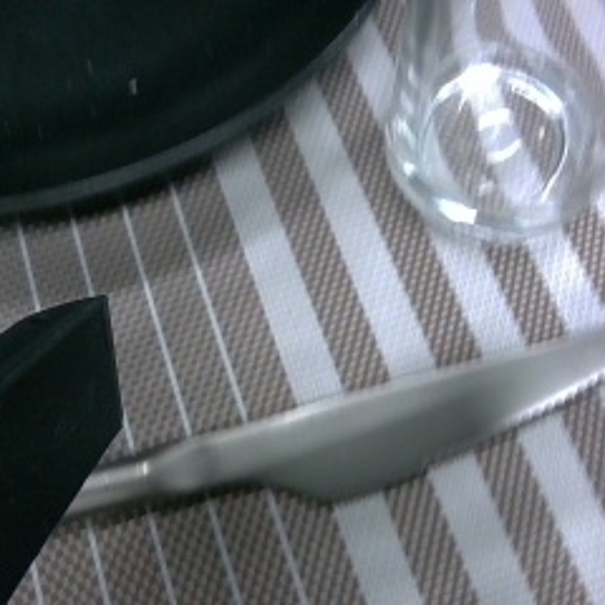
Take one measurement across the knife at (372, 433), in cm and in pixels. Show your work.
True span ~ 2.2 cm
Opposite edges: (360, 390), (387, 485)
Span in the image = sqrt((387 - 360)**2 + (485 - 390)**2) = 99 px
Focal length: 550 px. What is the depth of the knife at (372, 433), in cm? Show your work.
Distance = focal length * true span / span in the image = 550 * 2.2 / 99 = 12.2 cm
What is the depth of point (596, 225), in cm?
14.3
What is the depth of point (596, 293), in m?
0.138
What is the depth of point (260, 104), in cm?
11.9
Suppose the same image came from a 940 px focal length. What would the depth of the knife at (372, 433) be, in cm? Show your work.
Distance = focal length * true span / span in the image = 940 * 2.2 / 99 = 20.9 cm
